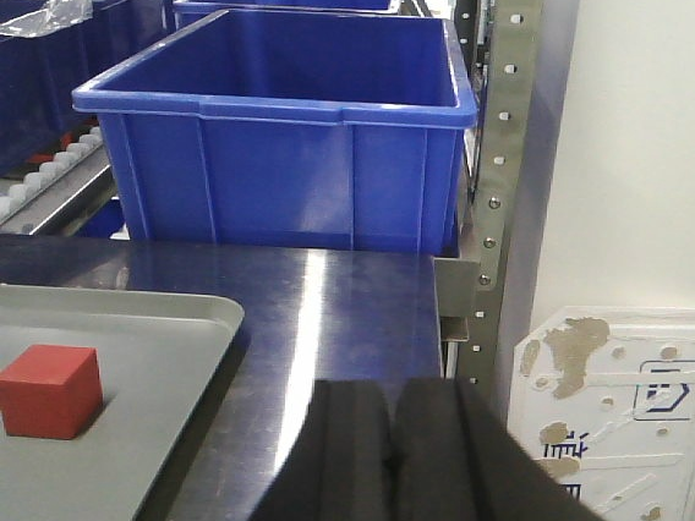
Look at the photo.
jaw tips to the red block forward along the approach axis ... 153 millimetres
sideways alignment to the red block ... left by 162 millimetres
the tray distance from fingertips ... 317 millimetres
